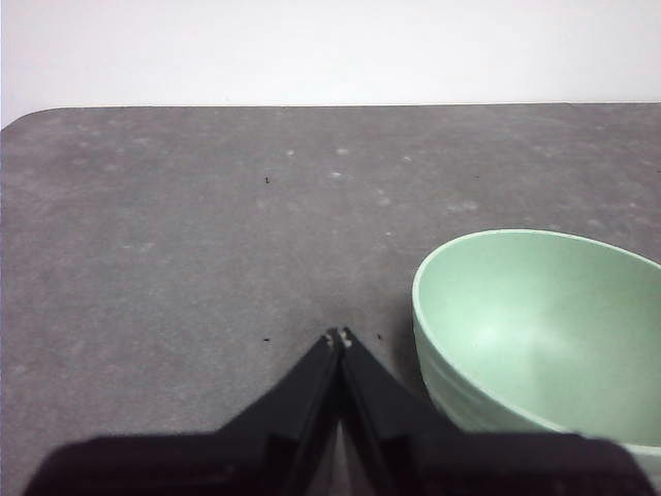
The camera sees point [432, 95] at a depth of 791 mm.
Point [485, 190] and point [486, 336] sit about 263 mm from each other.
Measured in 3D, the distance from point [533, 149] to point [394, 47] is 278 mm.
